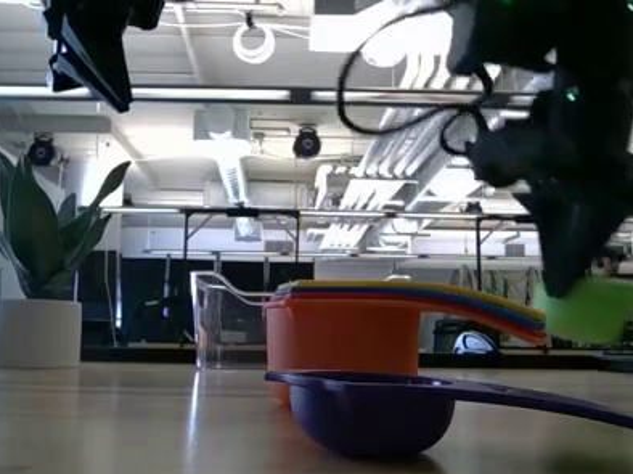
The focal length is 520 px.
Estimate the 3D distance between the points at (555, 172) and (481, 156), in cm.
5.8
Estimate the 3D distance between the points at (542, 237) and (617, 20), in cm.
14.7
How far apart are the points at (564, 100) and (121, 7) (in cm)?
35.7
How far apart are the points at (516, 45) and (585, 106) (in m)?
0.062
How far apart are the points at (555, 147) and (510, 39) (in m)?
0.099
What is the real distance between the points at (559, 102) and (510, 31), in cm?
6.1
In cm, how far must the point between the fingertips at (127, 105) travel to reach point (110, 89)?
1.9
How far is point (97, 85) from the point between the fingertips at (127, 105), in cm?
3.2
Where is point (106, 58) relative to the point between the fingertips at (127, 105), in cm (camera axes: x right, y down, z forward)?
-1.3, -3.3, -1.9
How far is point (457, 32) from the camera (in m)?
0.379
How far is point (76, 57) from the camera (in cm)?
47.2
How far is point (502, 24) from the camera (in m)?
0.346
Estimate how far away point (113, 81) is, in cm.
45.5
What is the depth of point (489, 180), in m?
0.441
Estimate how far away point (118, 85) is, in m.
0.457
